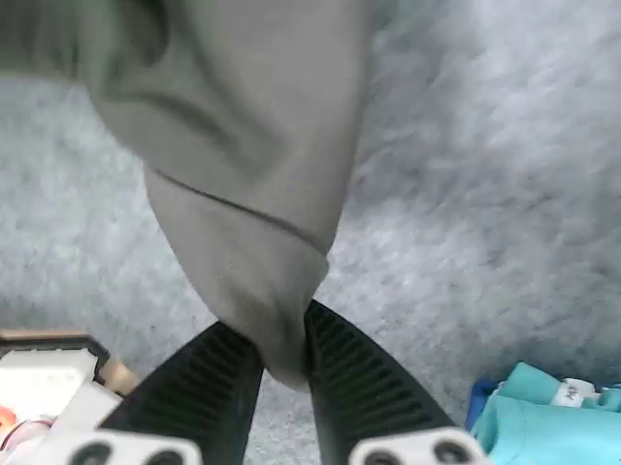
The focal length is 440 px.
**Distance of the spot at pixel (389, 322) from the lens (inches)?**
roughly 8.8 inches

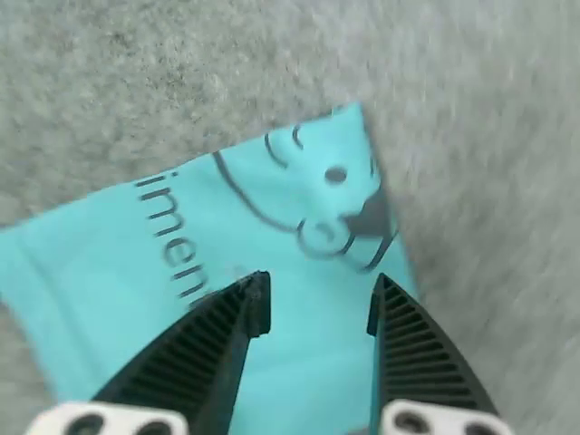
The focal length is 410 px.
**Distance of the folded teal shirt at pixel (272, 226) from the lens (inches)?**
roughly 8.1 inches

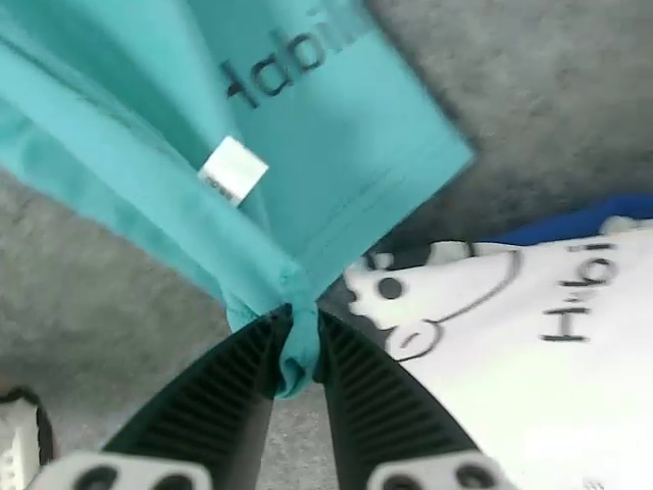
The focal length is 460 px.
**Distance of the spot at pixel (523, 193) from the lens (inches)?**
roughly 8.4 inches

